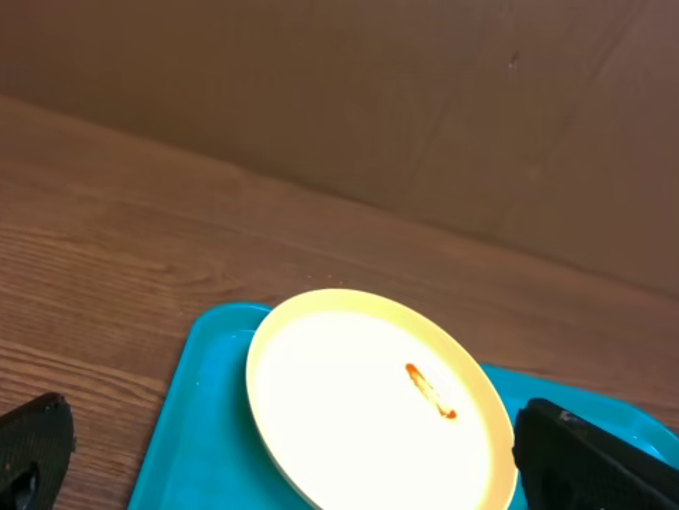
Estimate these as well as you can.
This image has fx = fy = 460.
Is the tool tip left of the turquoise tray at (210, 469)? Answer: No
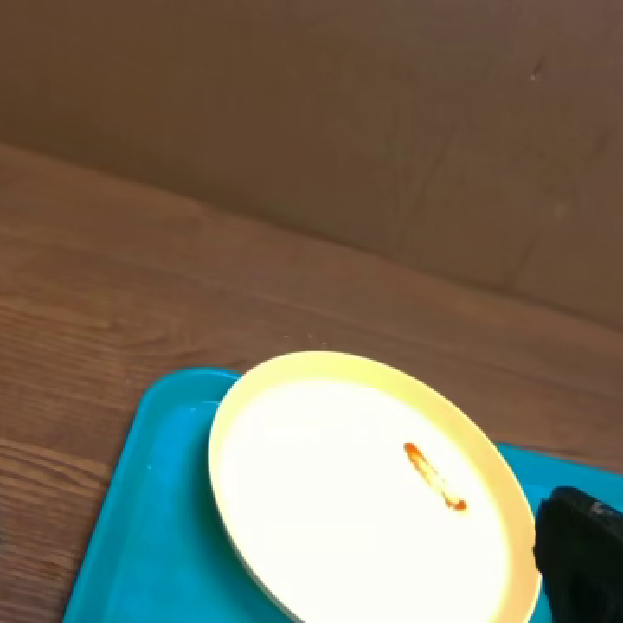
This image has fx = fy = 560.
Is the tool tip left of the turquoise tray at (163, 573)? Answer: No
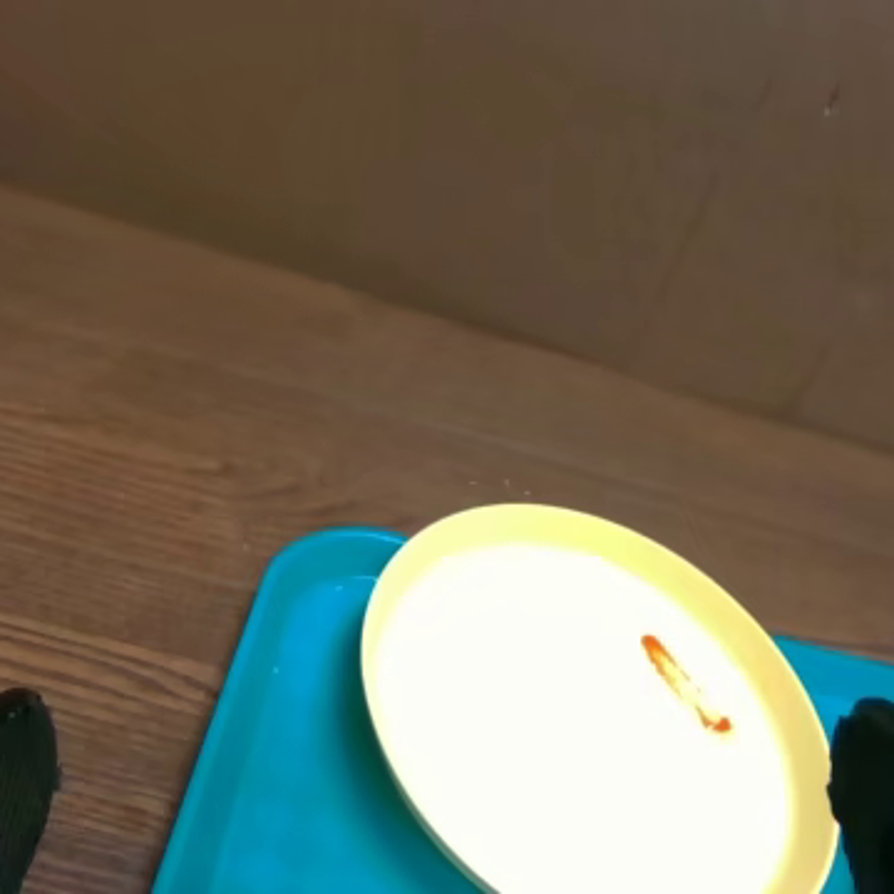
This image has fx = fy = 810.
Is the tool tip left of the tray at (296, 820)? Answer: No
